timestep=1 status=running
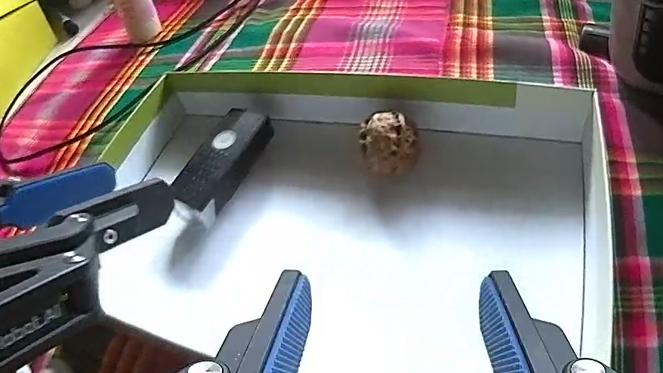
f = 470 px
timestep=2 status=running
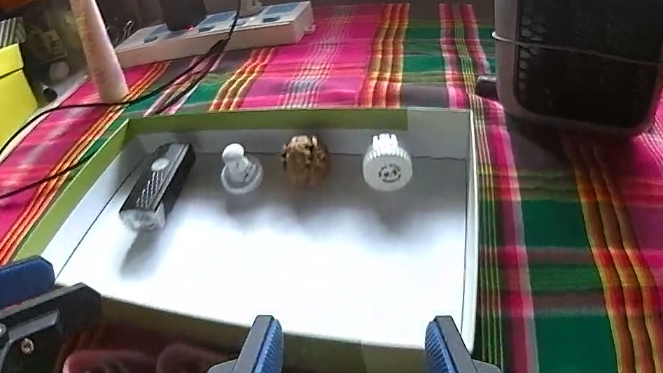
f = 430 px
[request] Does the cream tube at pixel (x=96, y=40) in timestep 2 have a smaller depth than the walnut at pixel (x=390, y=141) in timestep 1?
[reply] no
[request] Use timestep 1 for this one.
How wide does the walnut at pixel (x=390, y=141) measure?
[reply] about 2.7 cm
